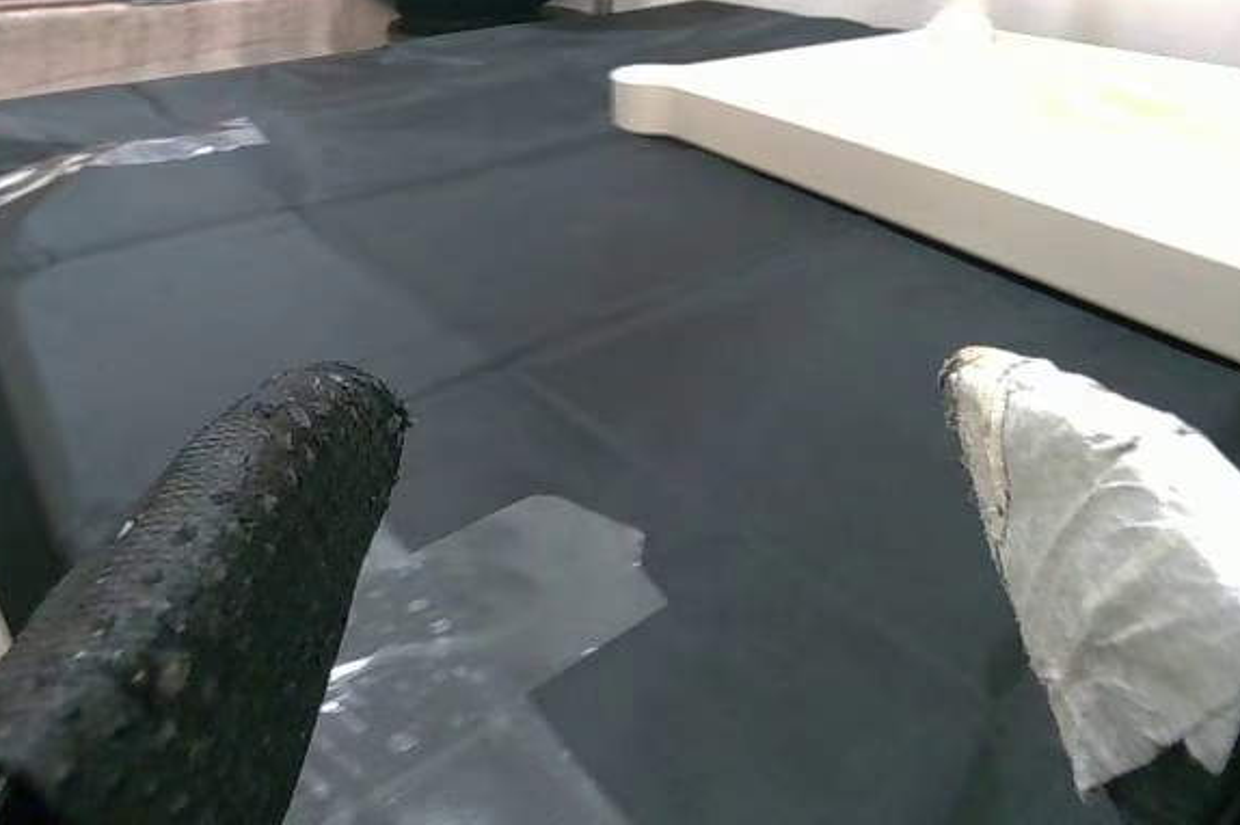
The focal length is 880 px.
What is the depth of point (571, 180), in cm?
48.6
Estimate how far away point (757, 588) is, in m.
0.220
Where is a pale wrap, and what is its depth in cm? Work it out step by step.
Pixel: (1107, 547)
Opposite edges: (1094, 380), (1210, 772)
Span in the image = √((1210 - 1094)² + (772 - 380)²) = 409 px
True span ≈ 3.2 cm
Distance = focal length · true span / span in the image = 880 · 3.2 / 409 = 6.9 cm
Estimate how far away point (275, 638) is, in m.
0.069
